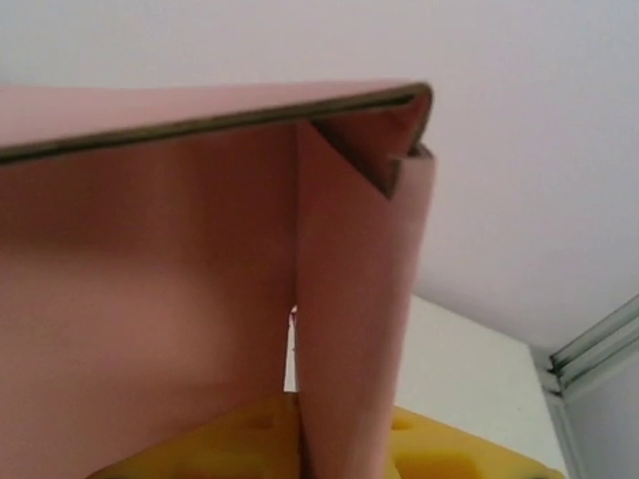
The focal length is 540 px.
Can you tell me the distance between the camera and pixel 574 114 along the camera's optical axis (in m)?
0.42

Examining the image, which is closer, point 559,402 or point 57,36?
point 57,36

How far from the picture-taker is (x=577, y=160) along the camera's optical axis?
45.0 cm

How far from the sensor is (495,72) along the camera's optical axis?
1.310 ft

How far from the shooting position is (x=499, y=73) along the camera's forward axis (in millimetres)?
399

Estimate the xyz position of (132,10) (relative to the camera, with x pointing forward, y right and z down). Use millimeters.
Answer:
(381, -135, -166)

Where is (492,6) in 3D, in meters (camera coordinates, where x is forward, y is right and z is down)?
(0.365, 0.121, -0.163)

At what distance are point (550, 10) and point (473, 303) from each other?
317 millimetres

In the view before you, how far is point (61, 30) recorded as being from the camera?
1.295ft

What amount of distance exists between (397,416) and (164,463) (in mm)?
34

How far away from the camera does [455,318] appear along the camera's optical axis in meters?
0.55

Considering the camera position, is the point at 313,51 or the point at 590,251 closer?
the point at 313,51

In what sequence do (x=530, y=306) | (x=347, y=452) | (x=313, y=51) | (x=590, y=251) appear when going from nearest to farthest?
(x=347, y=452), (x=313, y=51), (x=590, y=251), (x=530, y=306)

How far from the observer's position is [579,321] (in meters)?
0.60

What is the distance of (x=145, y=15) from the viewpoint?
15.11 inches

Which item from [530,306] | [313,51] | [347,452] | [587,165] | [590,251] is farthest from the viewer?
[530,306]

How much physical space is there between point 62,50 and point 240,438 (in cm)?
41.6

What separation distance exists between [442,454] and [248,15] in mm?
367

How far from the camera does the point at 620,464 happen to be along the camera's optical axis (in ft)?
1.76

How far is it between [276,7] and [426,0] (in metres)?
0.11

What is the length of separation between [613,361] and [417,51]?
0.41 meters

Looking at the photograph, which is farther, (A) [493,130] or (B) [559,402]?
(B) [559,402]

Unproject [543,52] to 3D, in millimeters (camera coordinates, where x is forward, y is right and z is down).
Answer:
(386, 165, -137)
